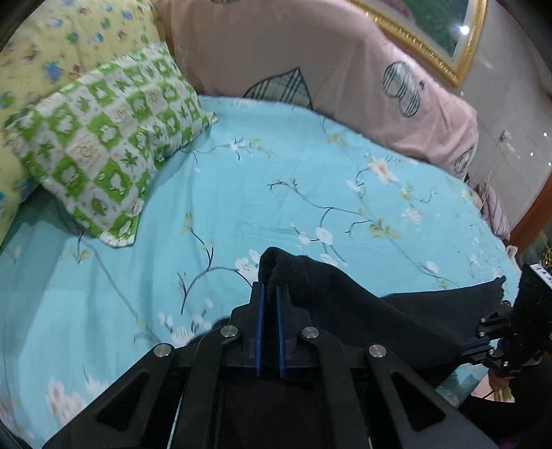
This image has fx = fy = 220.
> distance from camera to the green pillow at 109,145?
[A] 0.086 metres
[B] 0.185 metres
B
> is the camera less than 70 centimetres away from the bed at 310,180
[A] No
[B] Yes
B
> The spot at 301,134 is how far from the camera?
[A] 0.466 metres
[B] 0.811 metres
A
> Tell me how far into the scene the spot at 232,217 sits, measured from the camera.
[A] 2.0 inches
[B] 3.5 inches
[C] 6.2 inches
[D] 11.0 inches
D
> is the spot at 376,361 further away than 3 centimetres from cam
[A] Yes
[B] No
A
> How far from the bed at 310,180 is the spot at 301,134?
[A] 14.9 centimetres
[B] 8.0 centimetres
A
